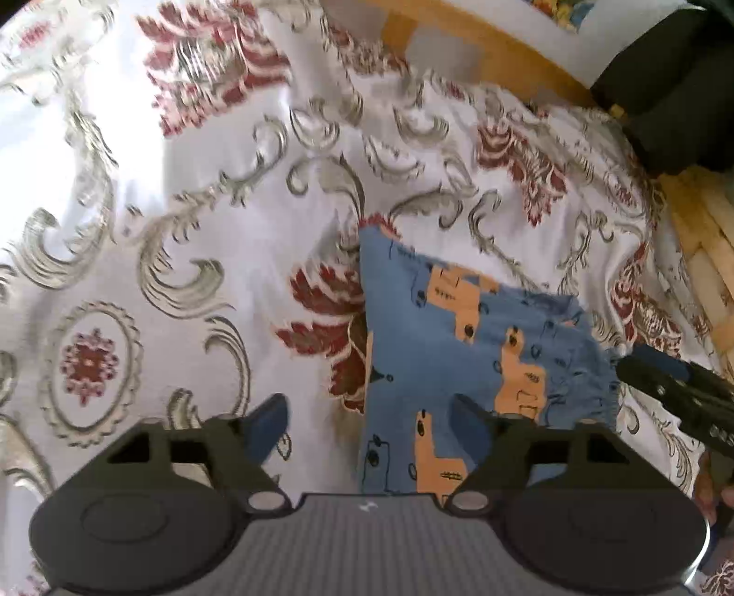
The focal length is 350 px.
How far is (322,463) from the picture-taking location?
17.0 centimetres

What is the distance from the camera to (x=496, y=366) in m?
0.21

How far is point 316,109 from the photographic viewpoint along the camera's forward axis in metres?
0.28

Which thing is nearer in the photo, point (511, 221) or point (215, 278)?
point (215, 278)

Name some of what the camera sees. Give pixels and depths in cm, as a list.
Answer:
- floral bedspread [179, 188]: 22.4 cm

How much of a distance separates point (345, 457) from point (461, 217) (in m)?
0.24

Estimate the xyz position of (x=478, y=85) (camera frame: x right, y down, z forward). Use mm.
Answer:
(191, -370, 493)

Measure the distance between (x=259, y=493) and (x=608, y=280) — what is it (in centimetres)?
42.4

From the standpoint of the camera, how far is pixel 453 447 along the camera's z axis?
0.602 feet

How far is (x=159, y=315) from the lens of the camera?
174mm

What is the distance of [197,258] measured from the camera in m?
0.20

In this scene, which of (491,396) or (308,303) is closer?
(491,396)

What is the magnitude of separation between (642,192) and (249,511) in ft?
2.21

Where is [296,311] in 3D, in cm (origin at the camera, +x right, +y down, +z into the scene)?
(-4.5, 0.9, 21.8)

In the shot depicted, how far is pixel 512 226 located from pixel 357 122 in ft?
0.64

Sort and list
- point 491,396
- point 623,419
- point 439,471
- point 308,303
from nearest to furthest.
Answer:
point 439,471, point 491,396, point 308,303, point 623,419

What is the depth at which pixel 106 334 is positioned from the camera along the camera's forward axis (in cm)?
15.1

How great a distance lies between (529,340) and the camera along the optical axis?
225 millimetres
